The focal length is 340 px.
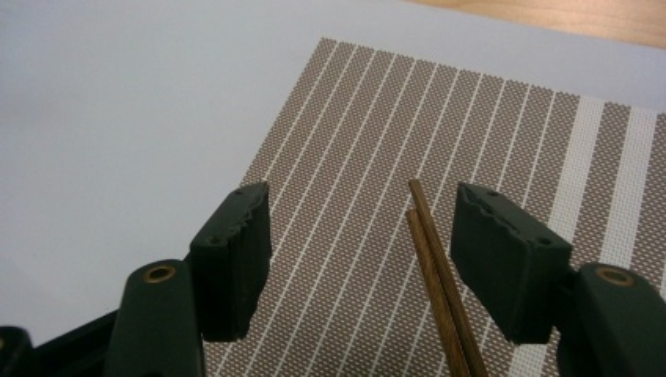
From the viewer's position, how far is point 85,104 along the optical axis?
0.233 meters

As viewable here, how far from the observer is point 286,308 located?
0.161m

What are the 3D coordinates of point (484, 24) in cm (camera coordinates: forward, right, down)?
(20.5, 9.2, -9.8)

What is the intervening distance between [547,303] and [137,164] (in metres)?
0.217

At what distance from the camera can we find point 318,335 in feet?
0.507

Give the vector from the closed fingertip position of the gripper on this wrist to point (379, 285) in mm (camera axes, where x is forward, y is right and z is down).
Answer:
(46, 13, 39)

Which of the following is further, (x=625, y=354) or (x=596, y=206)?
(x=596, y=206)

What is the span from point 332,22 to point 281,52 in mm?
39

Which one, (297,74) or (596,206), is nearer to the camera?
(596,206)

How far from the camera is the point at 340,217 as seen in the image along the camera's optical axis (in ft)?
0.570

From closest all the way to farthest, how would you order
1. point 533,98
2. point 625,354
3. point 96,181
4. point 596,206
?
point 625,354 → point 596,206 → point 533,98 → point 96,181

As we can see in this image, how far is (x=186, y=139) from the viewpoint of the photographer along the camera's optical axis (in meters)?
0.208

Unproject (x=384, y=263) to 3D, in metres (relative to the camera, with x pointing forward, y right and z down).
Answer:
(0.162, 0.025, 0.036)

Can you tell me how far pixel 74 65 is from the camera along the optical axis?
0.822 ft

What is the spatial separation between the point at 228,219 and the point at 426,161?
4.92 inches

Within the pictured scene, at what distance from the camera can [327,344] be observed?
15.3 centimetres

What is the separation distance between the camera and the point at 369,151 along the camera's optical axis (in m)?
0.185

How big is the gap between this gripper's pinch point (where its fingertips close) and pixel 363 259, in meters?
0.059

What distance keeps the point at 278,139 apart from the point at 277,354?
0.369 feet

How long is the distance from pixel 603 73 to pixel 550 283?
0.556 ft

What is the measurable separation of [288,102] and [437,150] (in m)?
0.091

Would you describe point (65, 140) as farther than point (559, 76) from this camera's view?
Yes

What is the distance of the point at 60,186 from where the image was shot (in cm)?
21.1

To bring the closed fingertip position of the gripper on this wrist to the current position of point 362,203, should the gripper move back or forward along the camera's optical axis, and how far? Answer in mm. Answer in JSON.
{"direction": "forward", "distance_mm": 62}

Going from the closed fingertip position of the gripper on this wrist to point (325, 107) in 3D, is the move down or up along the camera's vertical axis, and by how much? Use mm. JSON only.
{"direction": "up", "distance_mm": 53}

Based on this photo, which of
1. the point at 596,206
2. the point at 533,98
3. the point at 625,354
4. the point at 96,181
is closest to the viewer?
the point at 625,354

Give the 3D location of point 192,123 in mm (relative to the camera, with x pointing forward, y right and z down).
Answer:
(212, -87, -40)
